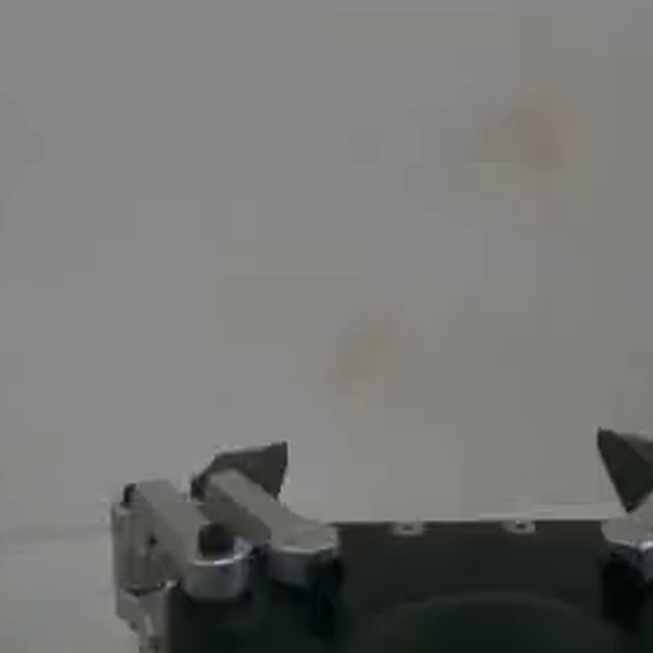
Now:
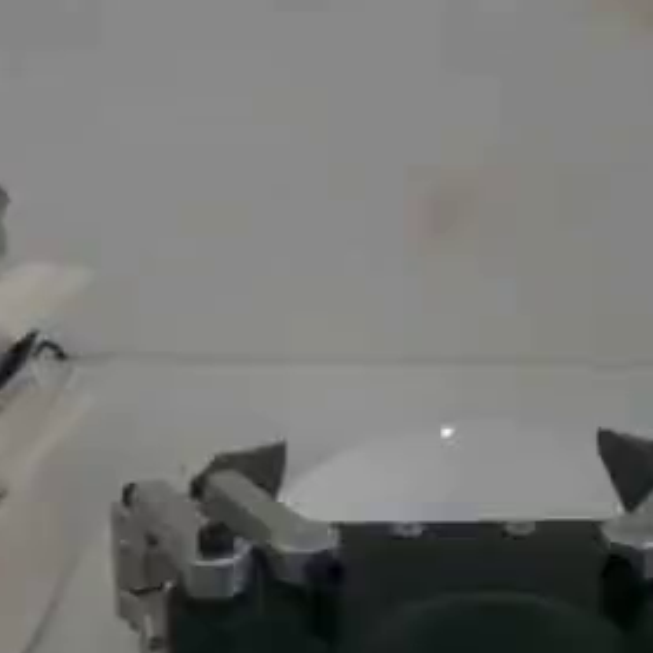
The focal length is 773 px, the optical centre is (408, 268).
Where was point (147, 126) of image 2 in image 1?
[61, 294]
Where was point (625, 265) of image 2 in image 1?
[541, 396]
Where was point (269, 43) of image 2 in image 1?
[178, 208]
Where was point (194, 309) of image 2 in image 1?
[111, 477]
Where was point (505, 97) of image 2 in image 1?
[407, 243]
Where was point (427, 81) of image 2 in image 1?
[331, 233]
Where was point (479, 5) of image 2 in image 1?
[374, 161]
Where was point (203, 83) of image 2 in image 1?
[116, 250]
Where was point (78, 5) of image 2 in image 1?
out of view
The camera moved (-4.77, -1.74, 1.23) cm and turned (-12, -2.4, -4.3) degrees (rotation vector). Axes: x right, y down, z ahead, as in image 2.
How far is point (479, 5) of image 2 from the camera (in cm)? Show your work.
In image 1: (374, 161)
Lens distortion: small
Corrected for the turn = (374, 161) rotated by (12, 2.4, 4.3) degrees = (420, -12)
Parallax in x = 420 - 479 = -59 px
Pixels from centre = 420 - 408 = 12 px
Depth = (focal length * move right - pixels from centre * move ahead) / parallax = (773 * (-4.77) - 12 * 1.23) / (-59) = (-3687.21 - 14.76) / (-59) = -3701.97 / (-59) = 62.7 cm
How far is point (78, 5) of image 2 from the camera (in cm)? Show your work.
In image 1: out of view, so can't triangulate
Depth: about 62.6 cm
